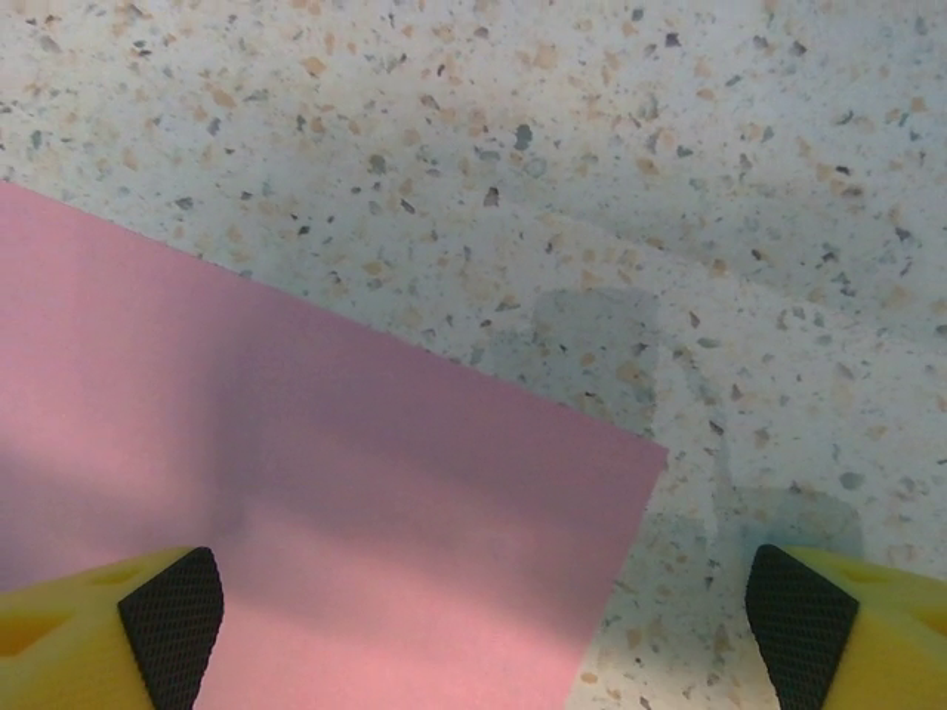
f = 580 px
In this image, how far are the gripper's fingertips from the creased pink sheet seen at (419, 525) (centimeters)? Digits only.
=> 1.7
